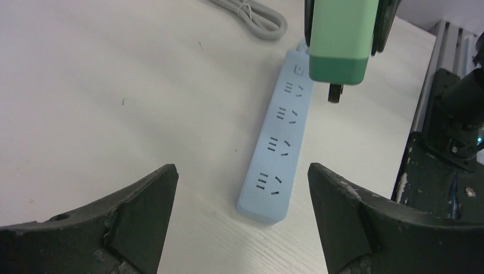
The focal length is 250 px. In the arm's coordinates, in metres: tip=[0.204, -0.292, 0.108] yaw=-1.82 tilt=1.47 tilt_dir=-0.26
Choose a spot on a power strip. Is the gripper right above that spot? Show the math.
Power strip: at (262, 205)
Spot straight below the gripper: (226, 215)
Gap right in the image ≈ 0.028 m
Gap up in the image ≈ 0.003 m
Image right, in the arm's axes = (cos(yaw), sin(yaw)) = (cos(-1.82), sin(-1.82)) = (-0.247, -0.969)
Image up, in the arm's axes = (-sin(yaw), cos(yaw)) = (0.969, -0.247)
Move = gap right × image right + gap up × image up = 0.028 × (-0.247, -0.969) + 0.003 × (0.969, -0.247) = (-0.004, -0.028) m
Target = tip + move = (0.204, -0.292) + (-0.004, -0.028) = (0.200, -0.320) m
Length of the move = √((-0.004)² + (-0.028)²) = 0.028 m
Lined up (within 0.02 m)? 0.028 ≥ 0.02, so no
